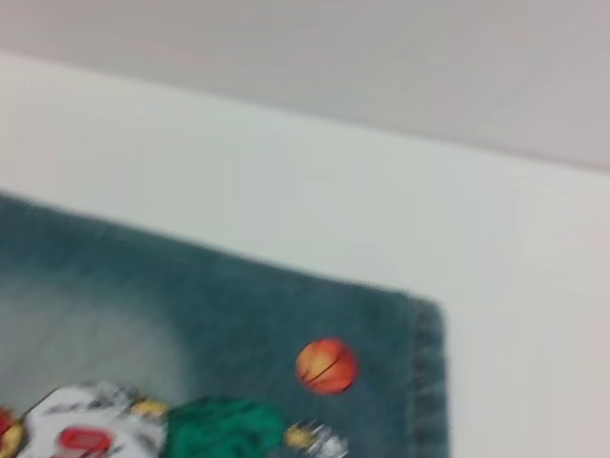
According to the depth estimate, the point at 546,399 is 352mm from the camera.
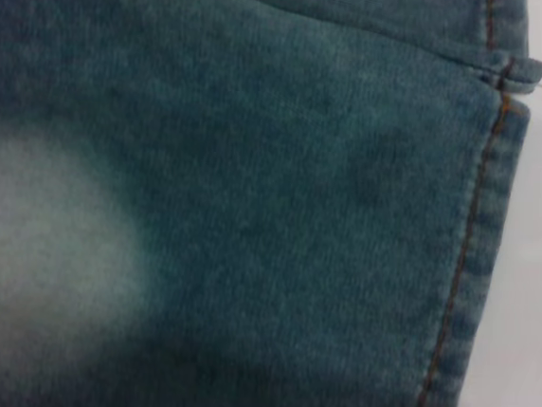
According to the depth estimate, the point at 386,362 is 214mm from the camera.
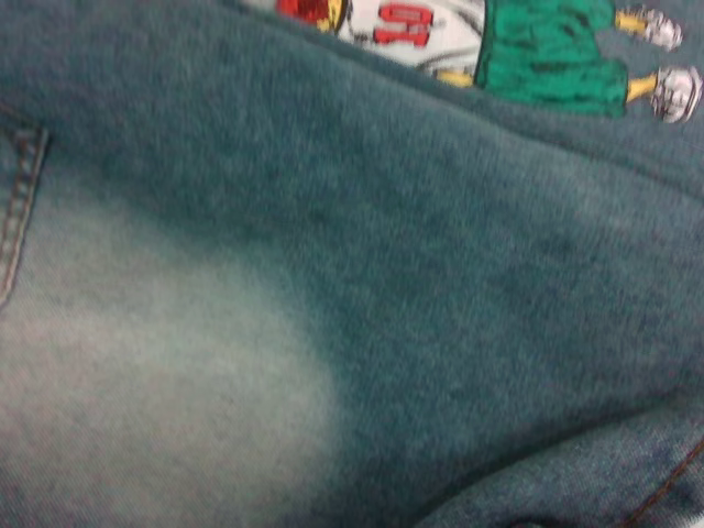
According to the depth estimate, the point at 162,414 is 213mm from the camera.
